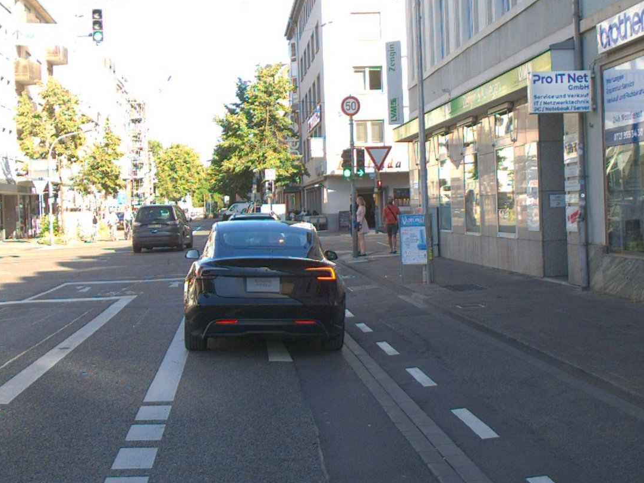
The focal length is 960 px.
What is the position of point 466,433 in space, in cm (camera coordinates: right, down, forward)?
(104, 131, 695)

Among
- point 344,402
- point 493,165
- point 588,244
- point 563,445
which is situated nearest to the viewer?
point 563,445

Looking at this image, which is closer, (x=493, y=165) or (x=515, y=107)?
(x=515, y=107)

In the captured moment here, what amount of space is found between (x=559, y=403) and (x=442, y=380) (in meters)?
1.58

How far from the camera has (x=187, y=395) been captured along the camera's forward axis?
8.46 meters

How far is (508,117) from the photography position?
62.2 ft

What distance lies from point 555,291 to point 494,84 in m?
4.93

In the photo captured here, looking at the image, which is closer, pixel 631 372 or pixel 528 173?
pixel 631 372

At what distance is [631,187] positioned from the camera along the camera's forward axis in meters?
14.6

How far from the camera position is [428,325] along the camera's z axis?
12899mm

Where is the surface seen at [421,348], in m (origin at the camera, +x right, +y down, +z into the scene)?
(1.13, 1.15, 10.96)

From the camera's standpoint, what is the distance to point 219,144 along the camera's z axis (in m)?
75.4

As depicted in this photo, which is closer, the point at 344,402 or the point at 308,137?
the point at 344,402

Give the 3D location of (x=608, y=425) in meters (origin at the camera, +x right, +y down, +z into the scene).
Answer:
(2.01, 1.23, 6.79)

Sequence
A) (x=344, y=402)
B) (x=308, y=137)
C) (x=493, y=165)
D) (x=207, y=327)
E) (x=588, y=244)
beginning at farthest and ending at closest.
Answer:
(x=308, y=137) → (x=493, y=165) → (x=588, y=244) → (x=207, y=327) → (x=344, y=402)

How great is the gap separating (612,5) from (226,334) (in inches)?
307

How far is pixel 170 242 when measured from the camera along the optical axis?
3443cm

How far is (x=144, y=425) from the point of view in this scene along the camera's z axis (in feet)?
23.4

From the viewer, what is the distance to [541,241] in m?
17.7

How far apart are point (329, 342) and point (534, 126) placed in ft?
28.2

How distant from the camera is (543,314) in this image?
508 inches

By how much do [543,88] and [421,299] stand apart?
3.73 meters

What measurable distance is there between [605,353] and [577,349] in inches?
14.4
